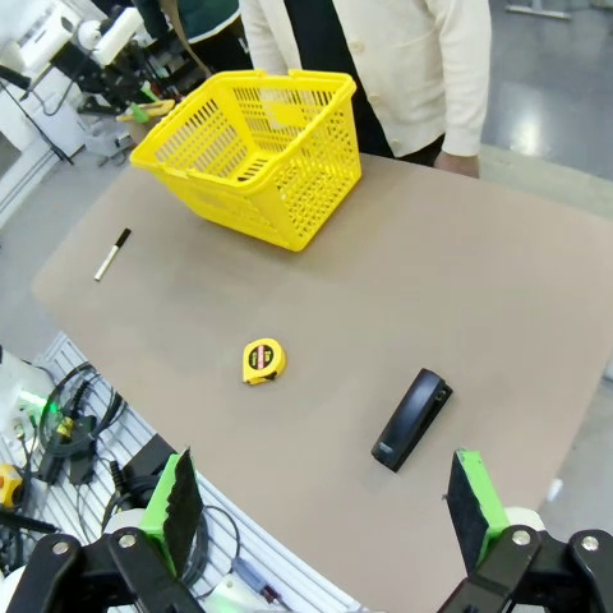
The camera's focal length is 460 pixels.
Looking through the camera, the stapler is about forty-nine centimetres away.
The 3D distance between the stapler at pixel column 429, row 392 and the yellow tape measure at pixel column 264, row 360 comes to twenty-four centimetres.
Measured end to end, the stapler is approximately eleven centimetres.
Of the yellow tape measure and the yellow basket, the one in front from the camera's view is the yellow tape measure.
